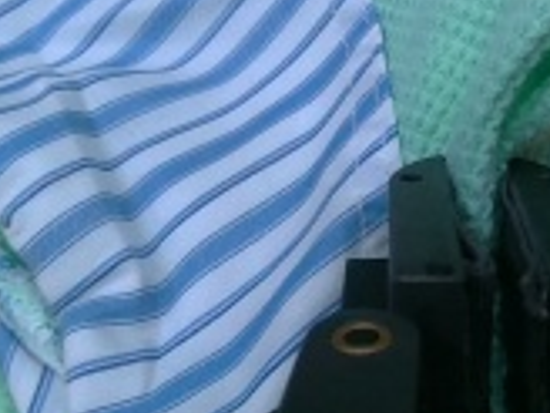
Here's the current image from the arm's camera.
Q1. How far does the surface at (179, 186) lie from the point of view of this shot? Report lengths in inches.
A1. 4.8 in

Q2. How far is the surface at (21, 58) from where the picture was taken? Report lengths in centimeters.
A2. 14.4 cm

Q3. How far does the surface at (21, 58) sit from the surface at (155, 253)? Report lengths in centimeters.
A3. 5.5 cm

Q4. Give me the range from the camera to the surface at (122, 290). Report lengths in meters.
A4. 0.105 m

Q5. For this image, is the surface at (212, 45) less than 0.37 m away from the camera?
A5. yes

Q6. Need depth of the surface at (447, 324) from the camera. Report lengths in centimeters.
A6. 7.4 cm

